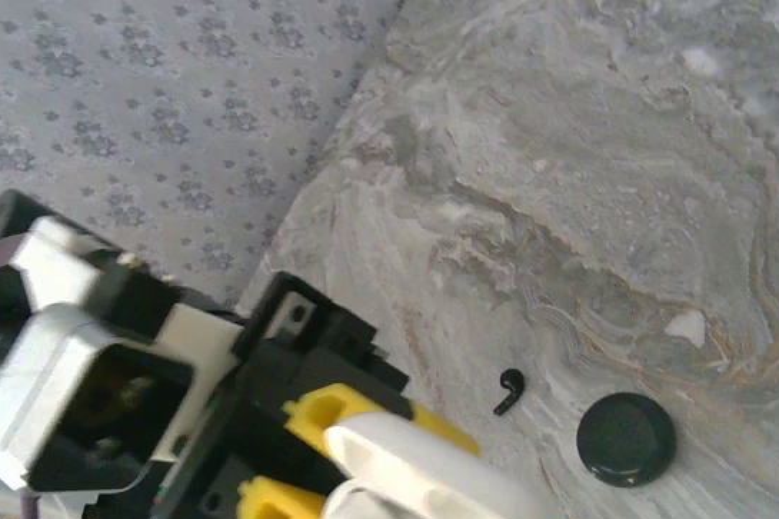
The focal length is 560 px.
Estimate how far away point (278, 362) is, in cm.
16.6
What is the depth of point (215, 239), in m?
0.734
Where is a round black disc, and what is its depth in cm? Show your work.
Pixel: (628, 439)
Opposite edges: (626, 392), (626, 486)
Apparent size = 486 - 392 = 94 px
Actual size ≈ 4.8 cm
Depth = focal length * actual size / apparent size = 560 * 4.8 / 94 = 28.6 cm
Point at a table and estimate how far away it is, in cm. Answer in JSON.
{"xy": [592, 172], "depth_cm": 37.7}
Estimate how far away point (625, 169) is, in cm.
35.8
